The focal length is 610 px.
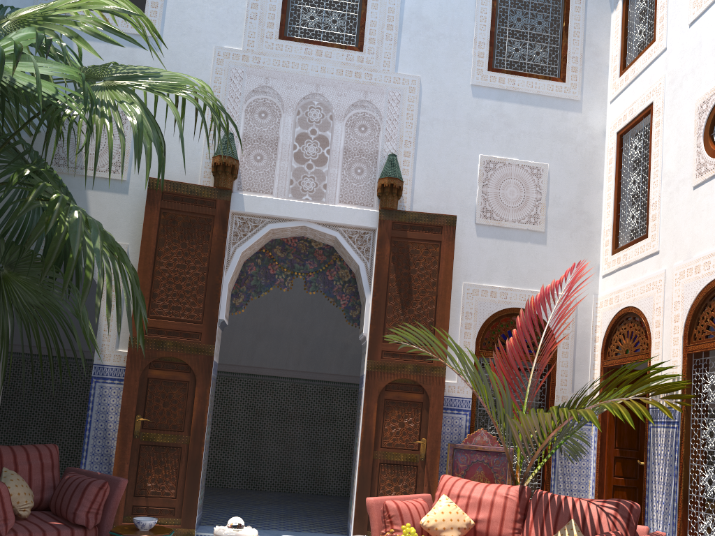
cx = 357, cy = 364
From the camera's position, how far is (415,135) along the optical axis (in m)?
4.68

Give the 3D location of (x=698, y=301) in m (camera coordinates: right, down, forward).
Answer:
(1.98, -0.37, 3.56)

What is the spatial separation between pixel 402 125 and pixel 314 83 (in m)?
0.73

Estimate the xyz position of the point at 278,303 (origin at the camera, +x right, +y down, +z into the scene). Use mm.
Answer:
(-936, -716, 7220)

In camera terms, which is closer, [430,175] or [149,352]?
[149,352]

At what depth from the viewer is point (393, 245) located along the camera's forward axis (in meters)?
4.50

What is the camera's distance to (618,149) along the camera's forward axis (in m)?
4.65

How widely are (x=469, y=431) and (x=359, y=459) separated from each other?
0.85 metres

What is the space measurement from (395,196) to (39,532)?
3166mm

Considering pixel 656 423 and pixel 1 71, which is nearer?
pixel 1 71

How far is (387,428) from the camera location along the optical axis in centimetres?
438

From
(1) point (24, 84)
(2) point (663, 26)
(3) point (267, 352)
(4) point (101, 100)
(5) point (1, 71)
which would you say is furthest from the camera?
(3) point (267, 352)

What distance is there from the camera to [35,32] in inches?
91.3

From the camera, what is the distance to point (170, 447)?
13.7 feet

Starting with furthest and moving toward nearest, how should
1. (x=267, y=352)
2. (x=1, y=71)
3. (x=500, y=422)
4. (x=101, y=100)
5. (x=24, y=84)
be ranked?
(x=267, y=352)
(x=500, y=422)
(x=101, y=100)
(x=24, y=84)
(x=1, y=71)

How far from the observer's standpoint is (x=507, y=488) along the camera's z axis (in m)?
3.29

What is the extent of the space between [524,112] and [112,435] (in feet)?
12.9

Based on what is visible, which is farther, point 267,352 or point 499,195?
point 267,352

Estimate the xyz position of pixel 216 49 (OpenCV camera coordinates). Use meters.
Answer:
(-1.05, -2.34, 4.55)

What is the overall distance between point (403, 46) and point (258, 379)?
3.86 meters

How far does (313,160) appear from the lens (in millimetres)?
4565

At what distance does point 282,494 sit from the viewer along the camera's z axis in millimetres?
6821

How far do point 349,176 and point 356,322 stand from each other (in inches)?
43.5
